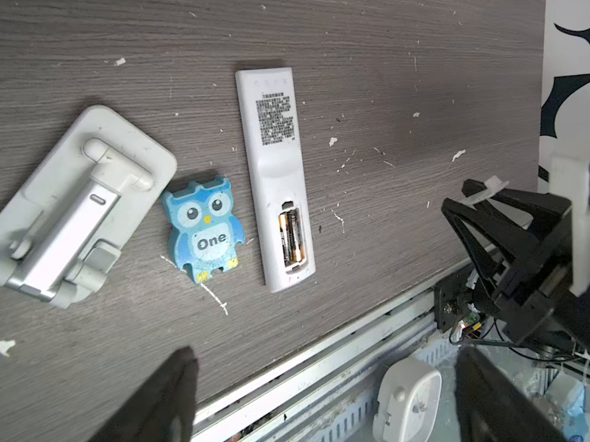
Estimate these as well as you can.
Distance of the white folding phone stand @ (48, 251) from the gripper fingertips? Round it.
Close to 19 cm.
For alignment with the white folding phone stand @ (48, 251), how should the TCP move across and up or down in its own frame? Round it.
Move 16 cm left and 4 cm down.
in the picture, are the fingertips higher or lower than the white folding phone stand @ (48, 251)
The fingertips are lower in the picture.
